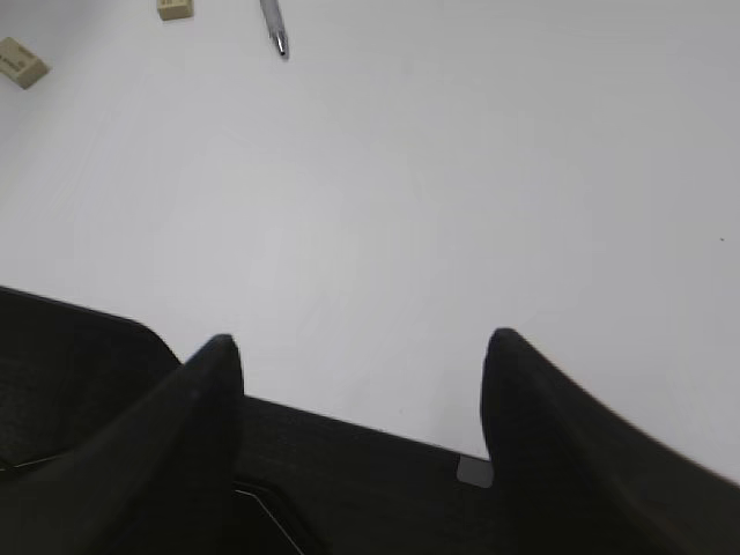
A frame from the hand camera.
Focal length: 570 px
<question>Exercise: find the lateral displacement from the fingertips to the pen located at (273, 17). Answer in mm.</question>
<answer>left: 58 millimeters</answer>
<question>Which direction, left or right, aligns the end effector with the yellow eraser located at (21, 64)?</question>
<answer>left</answer>
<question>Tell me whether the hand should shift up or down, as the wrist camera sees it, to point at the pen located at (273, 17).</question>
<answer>up</answer>
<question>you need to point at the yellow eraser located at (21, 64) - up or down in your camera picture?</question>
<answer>up</answer>
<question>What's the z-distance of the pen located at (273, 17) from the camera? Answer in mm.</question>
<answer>392 millimeters</answer>
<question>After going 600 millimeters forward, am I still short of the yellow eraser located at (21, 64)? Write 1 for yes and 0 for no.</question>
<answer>0</answer>
